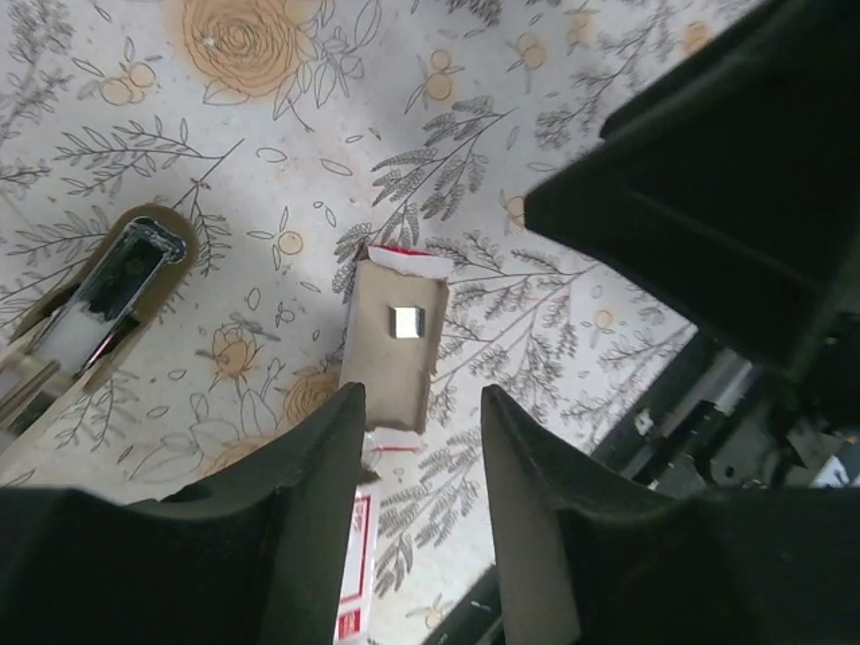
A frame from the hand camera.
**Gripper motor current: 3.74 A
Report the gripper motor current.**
3.74 A

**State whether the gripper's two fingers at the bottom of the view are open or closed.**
open

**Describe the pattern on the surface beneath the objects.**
orange flowers and dark leafy sprigs

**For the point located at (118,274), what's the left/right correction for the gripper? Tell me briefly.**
From here, 3.9 inches to the left.

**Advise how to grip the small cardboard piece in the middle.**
Grip it lightly by its long sides so the thin card doesn't get crushed.

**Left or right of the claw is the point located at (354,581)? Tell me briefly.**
Left, as far as I can tell.

